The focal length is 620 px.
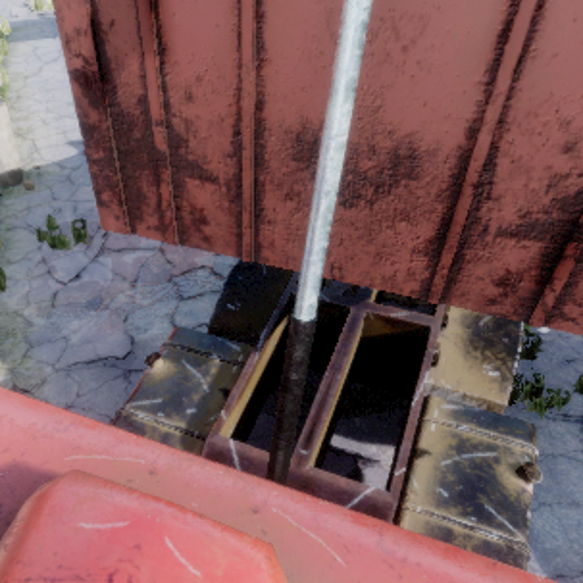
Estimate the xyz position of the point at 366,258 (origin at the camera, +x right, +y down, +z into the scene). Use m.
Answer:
(0.37, -0.16, 3.53)

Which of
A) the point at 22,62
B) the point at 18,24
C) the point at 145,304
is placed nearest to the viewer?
the point at 145,304

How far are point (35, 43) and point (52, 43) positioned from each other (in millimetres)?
488

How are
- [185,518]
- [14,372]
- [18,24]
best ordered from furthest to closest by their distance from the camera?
[18,24]
[14,372]
[185,518]

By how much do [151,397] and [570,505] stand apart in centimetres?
424

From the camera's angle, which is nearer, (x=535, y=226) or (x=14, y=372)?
(x=535, y=226)

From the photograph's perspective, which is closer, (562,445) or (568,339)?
(562,445)

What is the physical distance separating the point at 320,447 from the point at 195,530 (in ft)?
11.9

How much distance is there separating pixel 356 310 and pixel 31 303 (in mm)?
4743

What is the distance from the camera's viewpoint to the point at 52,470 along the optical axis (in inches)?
74.1

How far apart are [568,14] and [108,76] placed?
2.02 metres

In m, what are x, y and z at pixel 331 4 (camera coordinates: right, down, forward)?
(0.13, -1.15, 2.72)

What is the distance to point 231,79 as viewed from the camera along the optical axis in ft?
9.99

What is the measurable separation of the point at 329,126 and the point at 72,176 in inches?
369

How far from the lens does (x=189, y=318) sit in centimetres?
804

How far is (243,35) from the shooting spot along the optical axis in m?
2.86

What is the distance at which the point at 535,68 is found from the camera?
270 centimetres

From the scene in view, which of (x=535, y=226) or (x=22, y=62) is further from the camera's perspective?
(x=22, y=62)

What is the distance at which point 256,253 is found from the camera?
3.73m

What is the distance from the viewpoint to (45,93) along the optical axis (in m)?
13.6

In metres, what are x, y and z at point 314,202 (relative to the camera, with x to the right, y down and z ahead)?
(0.07, -0.36, 2.68)

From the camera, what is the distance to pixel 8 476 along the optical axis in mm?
1833

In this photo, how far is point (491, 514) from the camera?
4.53 meters
